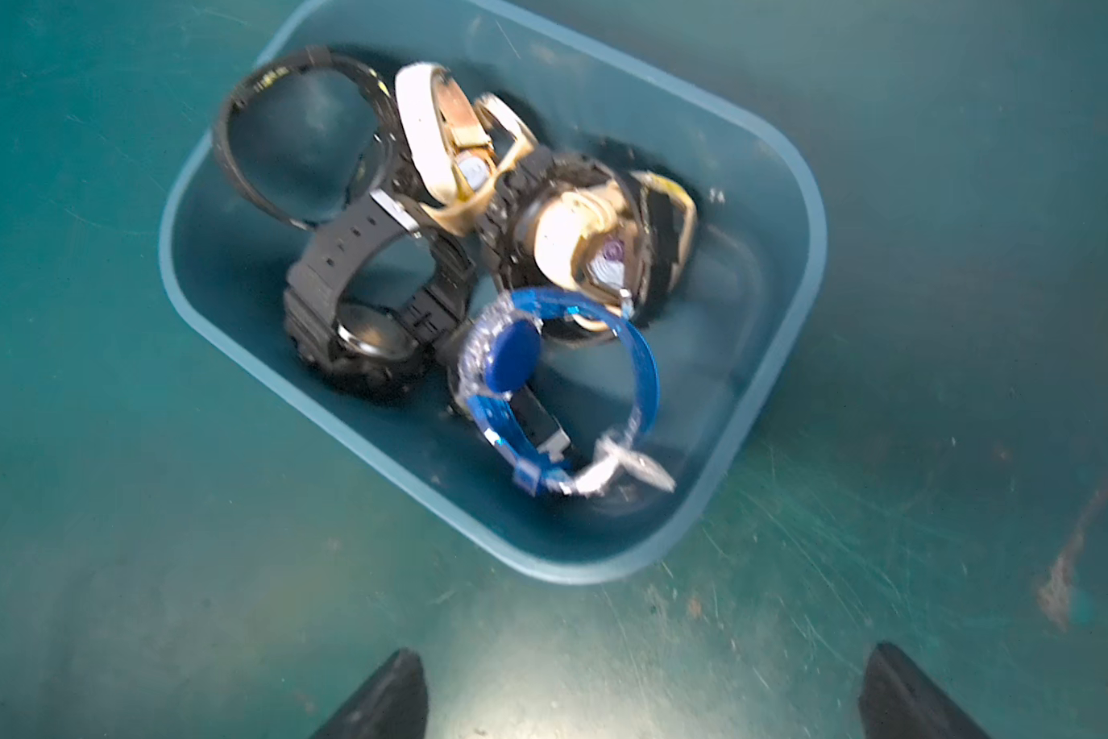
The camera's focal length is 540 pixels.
The blue watch has a width of 7.7 centimetres.
The z-distance from the camera to the blue-grey storage box is 23.5 centimetres.
